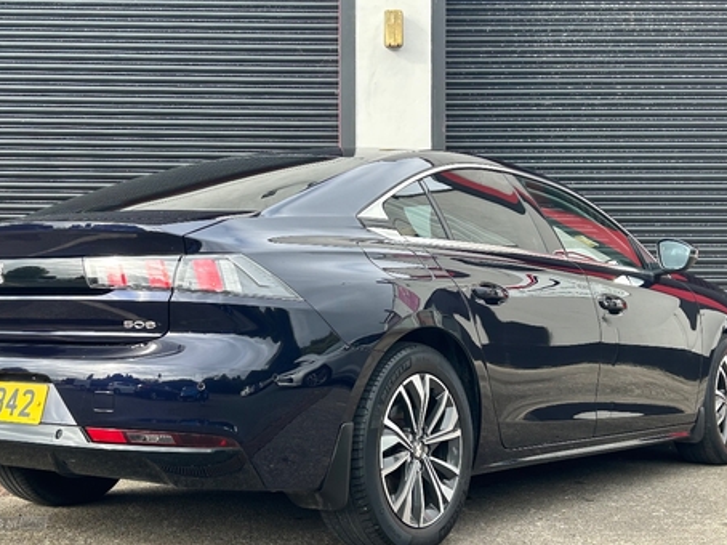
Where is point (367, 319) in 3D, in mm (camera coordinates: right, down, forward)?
(12, 150, 3530)

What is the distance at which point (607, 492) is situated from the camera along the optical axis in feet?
16.4

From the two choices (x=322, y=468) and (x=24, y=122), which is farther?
(x=24, y=122)

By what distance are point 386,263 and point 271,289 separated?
53 cm

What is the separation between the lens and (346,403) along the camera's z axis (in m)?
3.43

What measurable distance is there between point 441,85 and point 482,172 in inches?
137

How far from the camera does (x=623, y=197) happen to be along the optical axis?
27.8ft

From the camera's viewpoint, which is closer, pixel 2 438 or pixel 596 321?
pixel 2 438

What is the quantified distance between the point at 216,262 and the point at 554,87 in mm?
5629

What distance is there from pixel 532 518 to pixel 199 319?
5.94 ft

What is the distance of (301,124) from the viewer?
8121 millimetres

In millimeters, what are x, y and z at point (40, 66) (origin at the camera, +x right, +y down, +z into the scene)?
(-2375, -1515, 8034)

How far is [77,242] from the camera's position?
3400mm

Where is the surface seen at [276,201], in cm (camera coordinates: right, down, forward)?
(-29, -24, 370)

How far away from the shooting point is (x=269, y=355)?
328 cm

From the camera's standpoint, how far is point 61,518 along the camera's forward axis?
4286 mm

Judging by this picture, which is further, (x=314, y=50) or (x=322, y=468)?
(x=314, y=50)

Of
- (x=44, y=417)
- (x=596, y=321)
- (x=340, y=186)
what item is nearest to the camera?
(x=44, y=417)

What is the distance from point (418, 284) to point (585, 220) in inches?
65.1

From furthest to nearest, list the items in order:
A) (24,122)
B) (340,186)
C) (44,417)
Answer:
(24,122)
(340,186)
(44,417)

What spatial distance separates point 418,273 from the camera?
382 cm

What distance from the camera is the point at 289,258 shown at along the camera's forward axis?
11.3 ft

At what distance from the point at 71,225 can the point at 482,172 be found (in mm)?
1882
